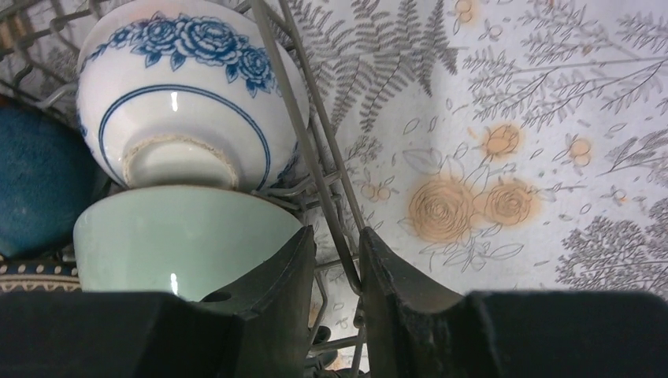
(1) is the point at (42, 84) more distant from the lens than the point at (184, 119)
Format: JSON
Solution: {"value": true}
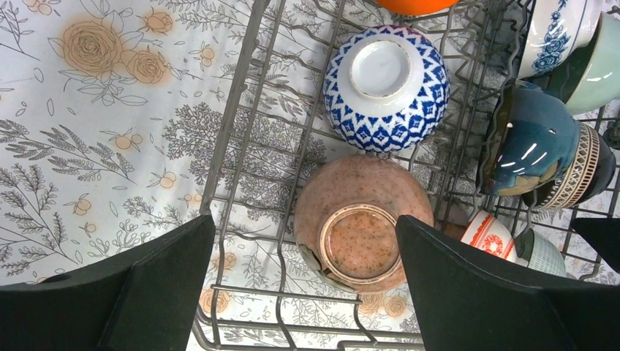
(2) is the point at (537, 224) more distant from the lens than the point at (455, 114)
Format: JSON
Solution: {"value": true}
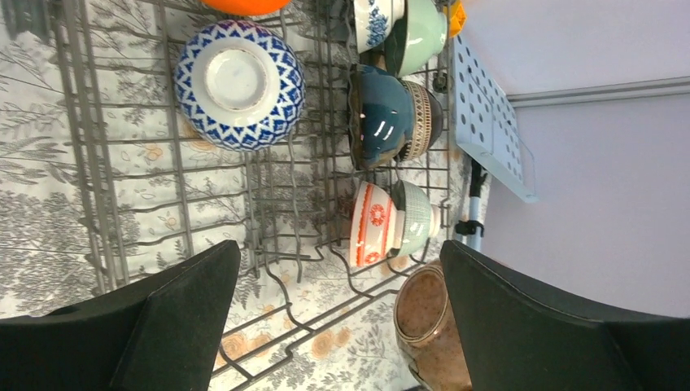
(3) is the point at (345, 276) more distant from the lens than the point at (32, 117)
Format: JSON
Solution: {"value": true}
